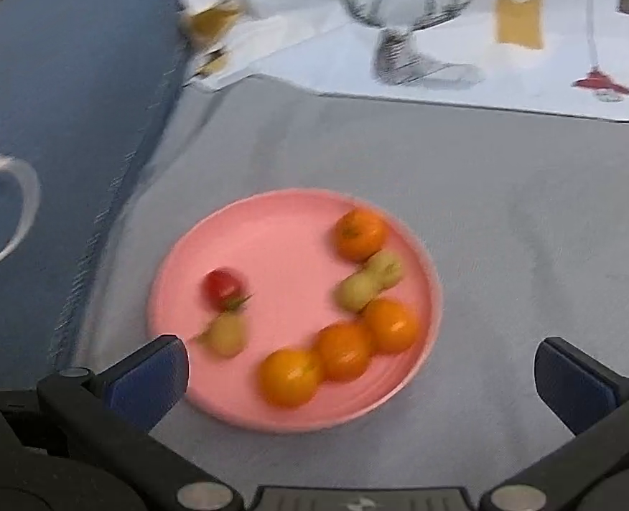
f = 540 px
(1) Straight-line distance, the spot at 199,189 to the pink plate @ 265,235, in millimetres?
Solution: 78 millimetres
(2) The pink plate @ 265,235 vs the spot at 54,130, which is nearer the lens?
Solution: the spot at 54,130
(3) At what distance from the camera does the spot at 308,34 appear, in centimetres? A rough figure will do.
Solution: 62 centimetres
